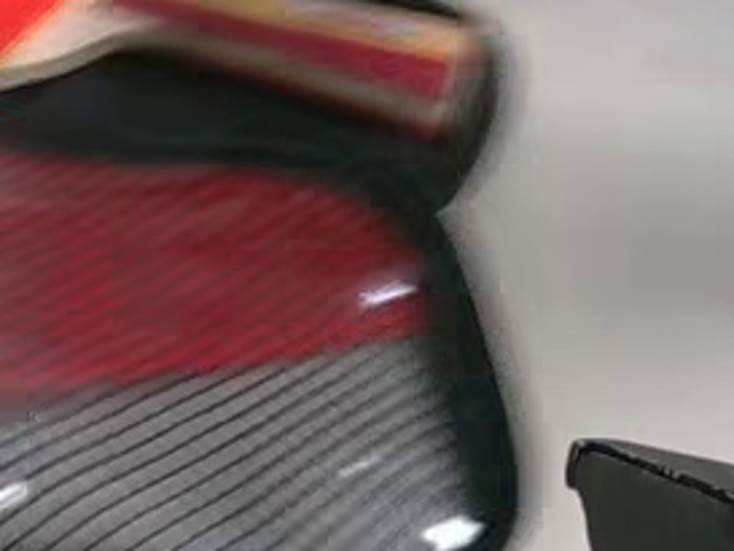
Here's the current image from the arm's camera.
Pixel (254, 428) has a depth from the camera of 20 cm.
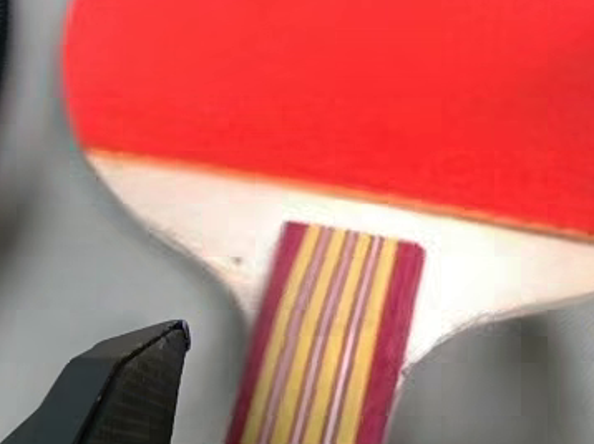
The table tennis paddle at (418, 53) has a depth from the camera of 14 cm.
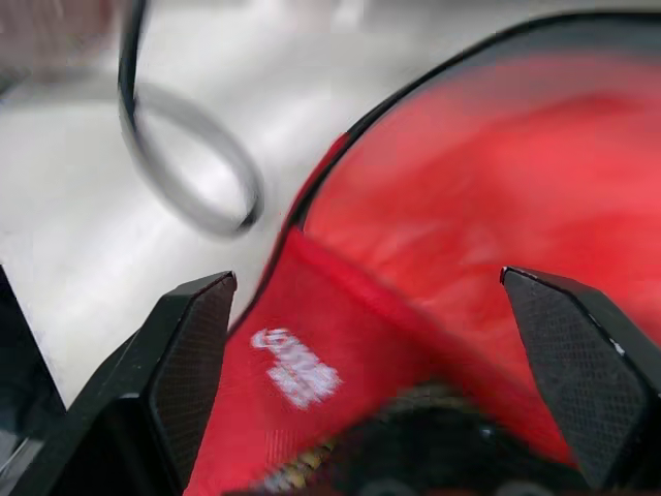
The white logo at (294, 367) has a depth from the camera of 15 cm.
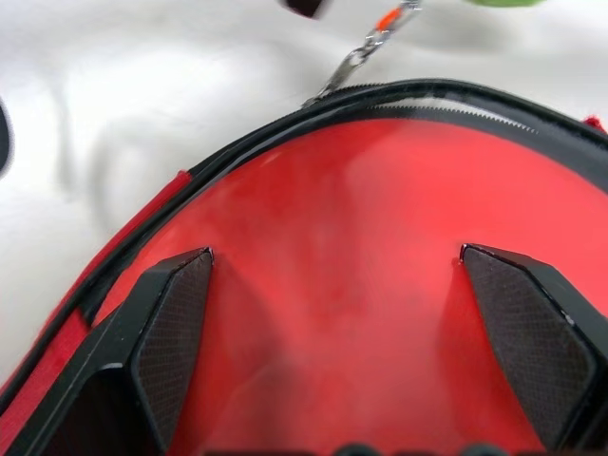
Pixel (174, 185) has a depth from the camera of 11 cm.
